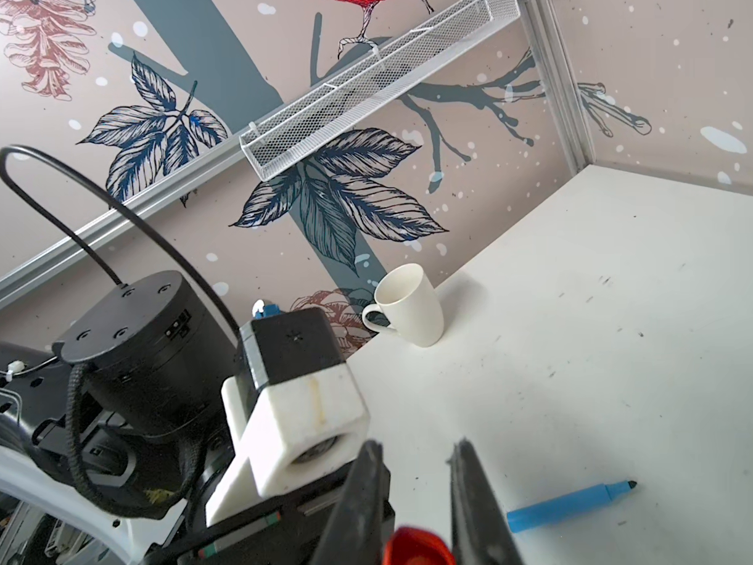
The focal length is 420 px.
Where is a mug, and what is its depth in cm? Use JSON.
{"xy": [404, 296], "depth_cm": 63.4}
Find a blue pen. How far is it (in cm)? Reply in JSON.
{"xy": [589, 499], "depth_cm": 37.1}
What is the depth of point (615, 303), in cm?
53.2
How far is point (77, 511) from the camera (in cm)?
33.5
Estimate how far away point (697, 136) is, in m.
0.633
